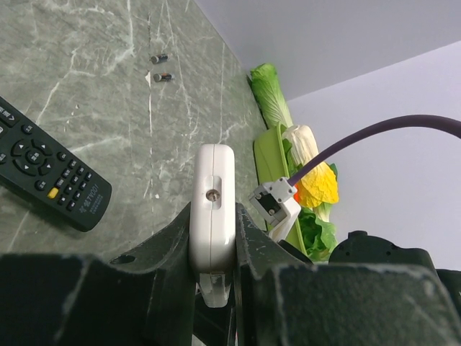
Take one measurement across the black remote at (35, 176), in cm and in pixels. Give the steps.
Physical size ≈ 4.6 cm
Opposite edges: (20, 196), (60, 145)
Size in the image = √((60 − 20)² + (196 − 145)²) = 65 px
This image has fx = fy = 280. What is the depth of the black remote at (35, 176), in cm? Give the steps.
Depth = focal length × physical size ÷ size in the image = 280 × 4.6 ÷ 65 = 19.8 cm
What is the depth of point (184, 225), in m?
0.106
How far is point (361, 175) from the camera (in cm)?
82.4
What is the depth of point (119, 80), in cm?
32.5
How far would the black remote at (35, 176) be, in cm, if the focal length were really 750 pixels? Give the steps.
Depth = focal length × physical size ÷ size in the image = 750 × 4.6 ÷ 65 = 53.1 cm
